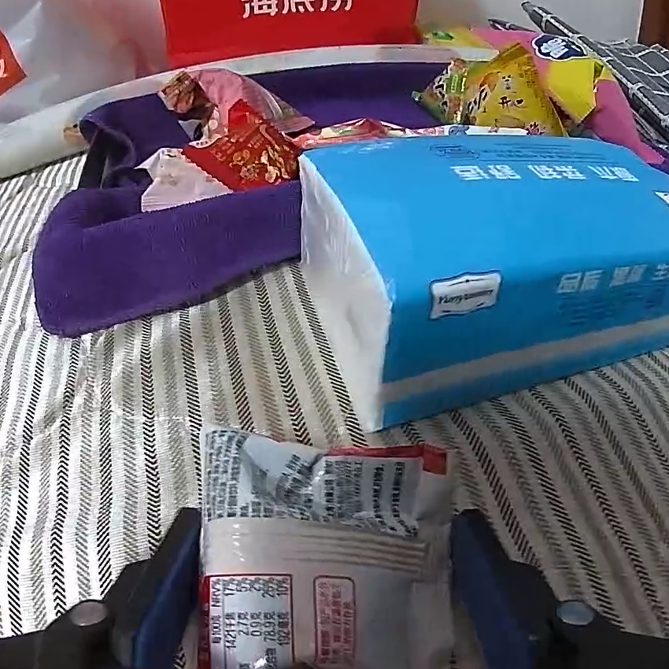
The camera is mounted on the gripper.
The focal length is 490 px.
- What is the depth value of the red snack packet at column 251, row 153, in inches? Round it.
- 8 in
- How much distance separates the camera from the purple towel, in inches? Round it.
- 6 in
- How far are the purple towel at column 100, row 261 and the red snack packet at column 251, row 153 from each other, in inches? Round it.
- 3 in
